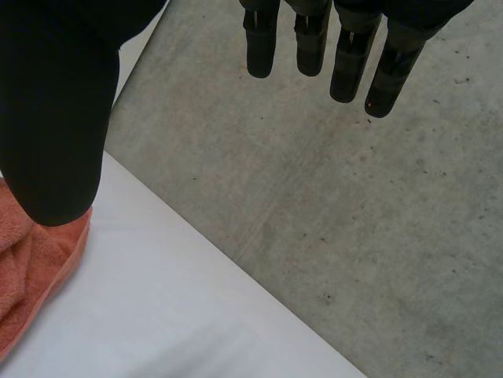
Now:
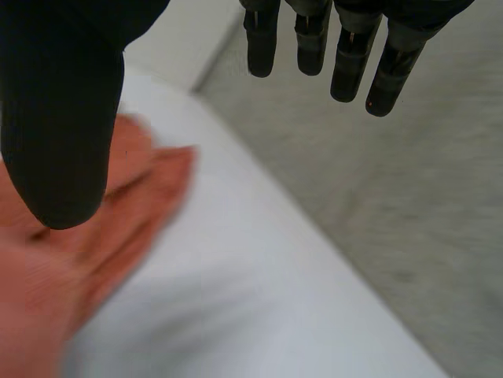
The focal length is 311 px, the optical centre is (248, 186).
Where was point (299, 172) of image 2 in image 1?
[215, 213]
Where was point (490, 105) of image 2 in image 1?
[368, 132]
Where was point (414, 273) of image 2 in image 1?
[335, 295]
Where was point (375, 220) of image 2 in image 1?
[292, 250]
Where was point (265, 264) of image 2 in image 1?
[181, 319]
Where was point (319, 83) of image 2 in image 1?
[222, 124]
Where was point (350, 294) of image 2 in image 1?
[278, 329]
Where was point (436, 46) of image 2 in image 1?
[317, 84]
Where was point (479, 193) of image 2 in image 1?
[374, 209]
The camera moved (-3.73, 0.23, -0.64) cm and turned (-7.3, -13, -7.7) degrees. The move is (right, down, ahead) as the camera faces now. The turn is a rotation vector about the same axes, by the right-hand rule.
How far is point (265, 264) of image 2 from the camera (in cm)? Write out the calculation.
In image 1: (181, 319)
Lens distortion: small
With the camera's turn undone = (181, 319) rotated by (7.3, 13, 7.7) degrees = (240, 267)
Parallax in x = 240 − 265 = -25 px
Pixels from centre = 240 − 248 = -8 px
Depth = (focal length × move right − pixels from centre × move ahead) ÷ parallax = (311 × (-3.73) − (-8) × (-0.64)) ÷ (-25) = (-1160.03 − 5.12) ÷ (-25) = -1165.15 ÷ (-25) = 46.6 cm
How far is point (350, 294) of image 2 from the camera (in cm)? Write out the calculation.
In image 1: (278, 329)
Lens distortion: small
With the camera's turn undone = (278, 329) rotated by (7.3, 13, 7.7) degrees = (331, 295)
Parallax in x = 331 − 350 = -19 px
Pixels from centre = 331 − 248 = 83 px
Depth = (focal length × move right − pixels from centre × move ahead) ÷ parallax = (311 × (-3.73) − 83 × (-0.64)) ÷ (-19) = (-1160.03 − (-53.12)) ÷ (-19) = -1106.91 ÷ (-19) = 58.3 cm
